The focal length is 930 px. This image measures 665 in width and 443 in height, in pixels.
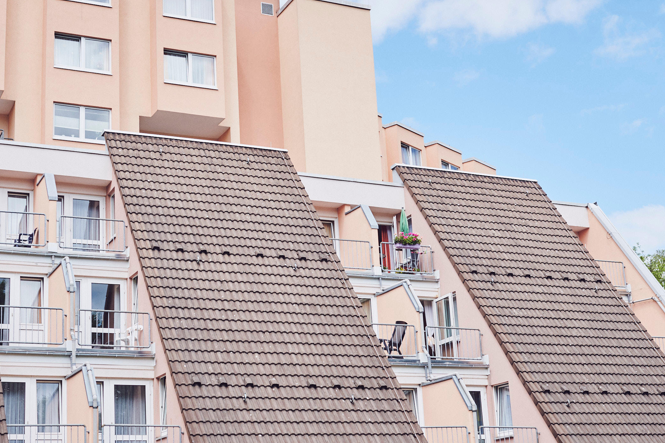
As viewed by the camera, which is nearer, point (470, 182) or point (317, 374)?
point (317, 374)

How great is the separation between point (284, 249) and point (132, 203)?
13.9 feet

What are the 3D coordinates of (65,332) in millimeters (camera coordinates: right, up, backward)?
(-6339, -2635, -21502)

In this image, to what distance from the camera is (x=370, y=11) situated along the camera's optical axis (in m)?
36.8

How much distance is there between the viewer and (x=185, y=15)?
3359cm

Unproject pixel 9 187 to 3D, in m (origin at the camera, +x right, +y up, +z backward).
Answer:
(-8.89, 0.96, -25.01)

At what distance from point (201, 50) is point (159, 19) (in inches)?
71.0

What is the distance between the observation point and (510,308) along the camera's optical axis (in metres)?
26.3

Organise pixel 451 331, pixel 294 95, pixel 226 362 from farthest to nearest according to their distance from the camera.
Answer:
pixel 294 95, pixel 451 331, pixel 226 362

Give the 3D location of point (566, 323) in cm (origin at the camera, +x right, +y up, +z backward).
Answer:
(660, -290, -2670)

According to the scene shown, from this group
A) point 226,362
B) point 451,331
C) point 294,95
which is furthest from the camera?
point 294,95

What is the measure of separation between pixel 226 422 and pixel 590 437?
940 centimetres

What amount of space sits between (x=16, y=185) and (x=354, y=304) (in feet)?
32.4

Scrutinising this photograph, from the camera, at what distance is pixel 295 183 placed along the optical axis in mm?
27725

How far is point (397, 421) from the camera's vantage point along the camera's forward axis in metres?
21.5

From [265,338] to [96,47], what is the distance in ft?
47.7

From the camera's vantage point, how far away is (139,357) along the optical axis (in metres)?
21.8

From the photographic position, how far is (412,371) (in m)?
25.2

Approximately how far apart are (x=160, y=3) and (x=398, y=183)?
11029 mm

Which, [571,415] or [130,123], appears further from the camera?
[130,123]

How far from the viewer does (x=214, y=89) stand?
33040 mm

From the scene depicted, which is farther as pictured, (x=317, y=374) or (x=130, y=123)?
(x=130, y=123)

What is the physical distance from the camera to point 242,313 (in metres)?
22.6
